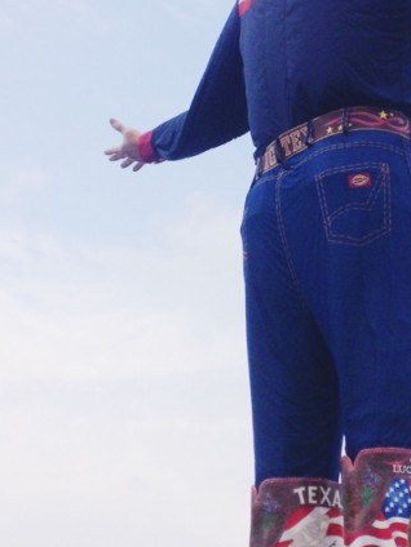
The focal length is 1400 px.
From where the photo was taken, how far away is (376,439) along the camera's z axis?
623 cm

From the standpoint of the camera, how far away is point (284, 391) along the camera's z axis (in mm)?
6983

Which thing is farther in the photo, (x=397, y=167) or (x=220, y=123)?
(x=220, y=123)

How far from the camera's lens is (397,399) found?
6287mm

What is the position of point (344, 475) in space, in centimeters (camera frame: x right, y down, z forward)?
(63, 92, 632)

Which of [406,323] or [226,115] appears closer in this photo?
[406,323]

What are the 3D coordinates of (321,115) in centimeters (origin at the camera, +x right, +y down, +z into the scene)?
(57, -78, 682)

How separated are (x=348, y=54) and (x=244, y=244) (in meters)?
1.15

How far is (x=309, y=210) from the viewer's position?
6.69 m

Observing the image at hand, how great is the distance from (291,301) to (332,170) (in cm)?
74

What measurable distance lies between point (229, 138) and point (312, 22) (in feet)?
5.95

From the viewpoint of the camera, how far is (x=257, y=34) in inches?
287

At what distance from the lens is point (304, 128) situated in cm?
686

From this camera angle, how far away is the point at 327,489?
22.5ft

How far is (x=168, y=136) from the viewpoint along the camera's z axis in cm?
877

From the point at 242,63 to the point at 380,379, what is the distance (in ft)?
8.65

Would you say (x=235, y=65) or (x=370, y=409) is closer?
(x=370, y=409)

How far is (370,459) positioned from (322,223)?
3.83 ft

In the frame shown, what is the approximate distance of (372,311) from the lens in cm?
644

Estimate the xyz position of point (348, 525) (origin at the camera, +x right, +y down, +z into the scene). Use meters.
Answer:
(0.64, 1.13, 6.24)

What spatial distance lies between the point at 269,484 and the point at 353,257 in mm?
1242
